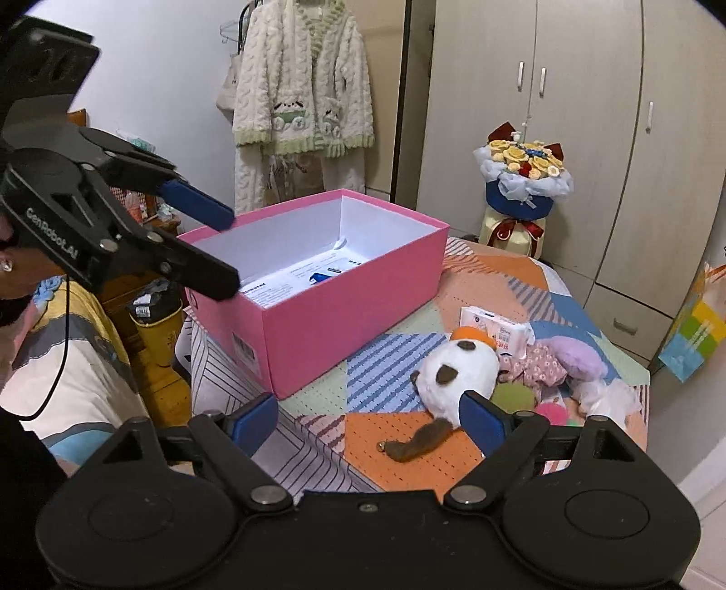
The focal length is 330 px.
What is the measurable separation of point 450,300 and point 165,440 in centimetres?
44.4

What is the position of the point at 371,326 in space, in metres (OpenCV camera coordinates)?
(0.005, 0.007, 0.381)

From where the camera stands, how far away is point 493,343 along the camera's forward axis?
374 millimetres

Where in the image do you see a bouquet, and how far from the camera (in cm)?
(522, 182), 72.1 cm

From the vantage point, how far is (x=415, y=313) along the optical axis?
1.489 ft

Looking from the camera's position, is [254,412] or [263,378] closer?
[254,412]

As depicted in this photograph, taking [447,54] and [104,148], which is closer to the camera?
[104,148]

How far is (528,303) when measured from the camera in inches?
18.67

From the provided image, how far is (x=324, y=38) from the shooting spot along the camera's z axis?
2.972 ft

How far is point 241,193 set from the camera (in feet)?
3.665

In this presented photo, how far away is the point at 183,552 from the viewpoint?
0.126ft

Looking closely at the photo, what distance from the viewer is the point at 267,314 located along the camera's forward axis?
0.826 ft

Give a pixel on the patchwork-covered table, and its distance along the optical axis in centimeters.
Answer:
(397, 479), 25.9 centimeters

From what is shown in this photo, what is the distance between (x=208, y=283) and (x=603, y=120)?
112.1cm

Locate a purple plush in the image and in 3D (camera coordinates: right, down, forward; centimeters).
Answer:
(576, 356), at (21.5, 3.7, 29.9)

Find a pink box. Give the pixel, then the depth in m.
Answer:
(354, 291), 0.325 m

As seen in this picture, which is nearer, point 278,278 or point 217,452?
point 217,452

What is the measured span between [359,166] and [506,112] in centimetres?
68.1

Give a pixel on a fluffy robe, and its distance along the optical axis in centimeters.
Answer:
(300, 91), 95.6 centimeters

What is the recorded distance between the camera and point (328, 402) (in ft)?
1.049

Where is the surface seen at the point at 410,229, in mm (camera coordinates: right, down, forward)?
(62, -129, 469)

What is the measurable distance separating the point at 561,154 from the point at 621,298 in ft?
1.750
